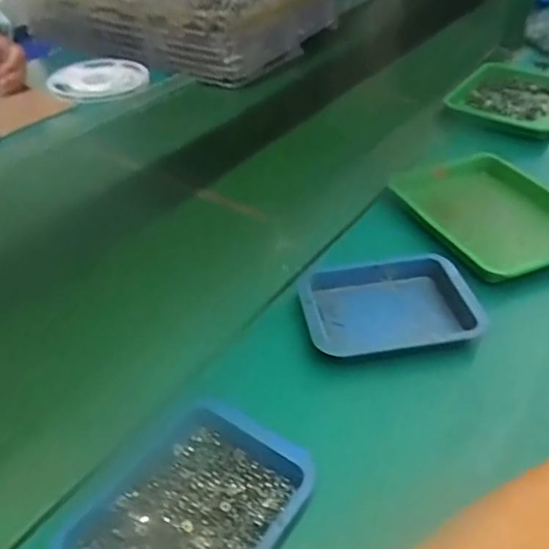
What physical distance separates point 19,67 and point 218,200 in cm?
50.6

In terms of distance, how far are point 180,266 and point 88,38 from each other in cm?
61.9

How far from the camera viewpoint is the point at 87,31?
1.073m

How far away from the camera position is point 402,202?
64.9 cm

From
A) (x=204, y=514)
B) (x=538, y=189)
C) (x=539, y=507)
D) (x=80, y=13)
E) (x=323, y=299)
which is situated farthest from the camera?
(x=80, y=13)

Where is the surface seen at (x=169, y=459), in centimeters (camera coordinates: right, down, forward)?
(-7.8, 13.7, 40.4)

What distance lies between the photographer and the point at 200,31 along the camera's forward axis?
95.2cm

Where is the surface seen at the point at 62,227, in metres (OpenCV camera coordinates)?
(-0.288, -0.064, 0.740)

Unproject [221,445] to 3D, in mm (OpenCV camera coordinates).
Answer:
(-40, 130, 413)

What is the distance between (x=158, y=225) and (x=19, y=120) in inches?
14.84

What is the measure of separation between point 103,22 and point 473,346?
0.937m

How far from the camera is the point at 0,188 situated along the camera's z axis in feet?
2.479

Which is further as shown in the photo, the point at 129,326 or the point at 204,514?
the point at 129,326

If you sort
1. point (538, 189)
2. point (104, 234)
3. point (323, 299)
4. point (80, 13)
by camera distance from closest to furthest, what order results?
point (323, 299) < point (538, 189) < point (104, 234) < point (80, 13)

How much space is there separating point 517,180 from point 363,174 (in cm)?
22.8

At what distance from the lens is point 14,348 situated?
2.501ft

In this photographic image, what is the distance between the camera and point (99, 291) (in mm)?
772

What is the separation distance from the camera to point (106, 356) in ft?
2.606

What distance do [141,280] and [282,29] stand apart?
63.0 centimetres

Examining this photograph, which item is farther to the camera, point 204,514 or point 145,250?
point 145,250

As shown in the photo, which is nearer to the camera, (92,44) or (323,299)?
(323,299)

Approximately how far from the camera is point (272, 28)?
3.560 feet

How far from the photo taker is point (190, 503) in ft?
1.212
